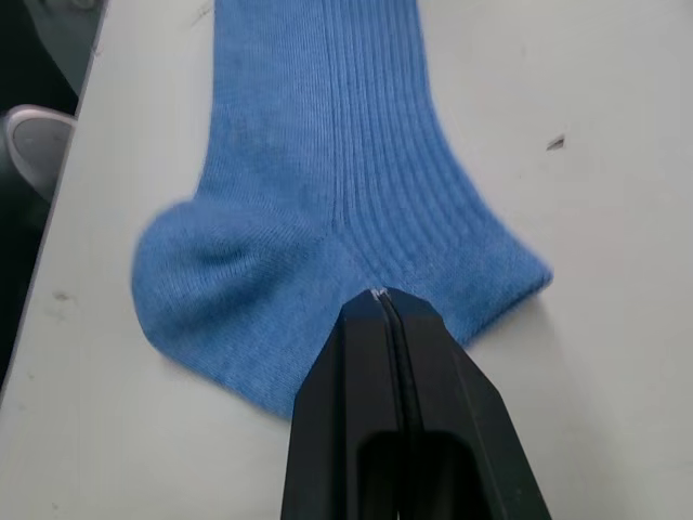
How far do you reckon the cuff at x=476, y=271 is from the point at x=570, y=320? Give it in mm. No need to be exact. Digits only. 26
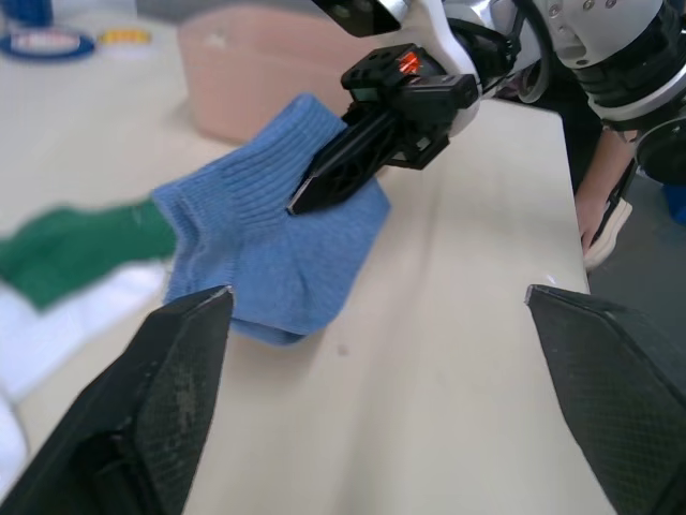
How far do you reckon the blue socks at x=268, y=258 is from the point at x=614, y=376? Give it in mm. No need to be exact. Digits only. 150
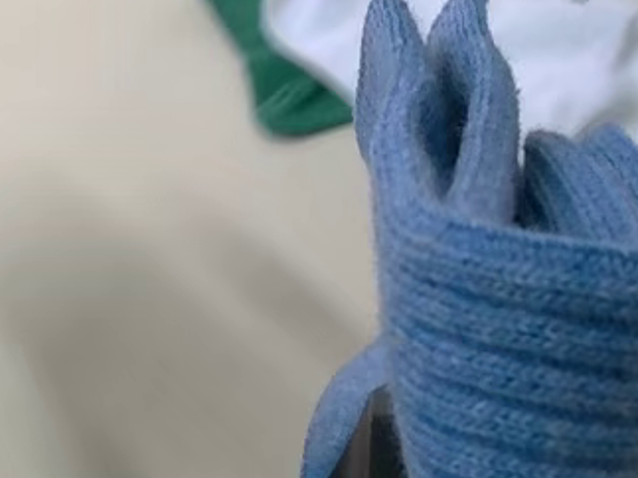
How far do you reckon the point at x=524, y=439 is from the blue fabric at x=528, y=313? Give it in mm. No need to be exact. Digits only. 9
